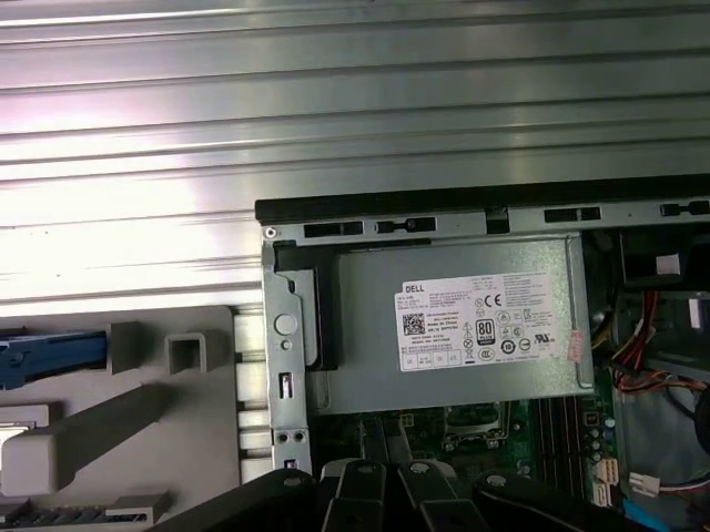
Which is the more distant of the spot at pixel <614, 108> and the spot at pixel <411, 331>?
spot at pixel <614, 108>
The spot at pixel <527, 194> and the spot at pixel <685, 344>: distance in cm? Digits only.
25.7
From where this photo was taken, how far away is the spot at pixel <527, 194> in cm? Digits only.
20.3
What's the range from the camera to the spot at pixel <105, 269> in cm? Digits only.
36.8
Which object has the greater depth, the spot at pixel <118, 438> or the spot at pixel <685, 344>?
spot at pixel <685, 344>
Give me the depth of the spot at pixel <292, 144>. Measure in cm. Digits only.
37.6
distance the spot at pixel <118, 438> and the spot at pixel <411, 331>
Measure in cm. Digits only.
21.9
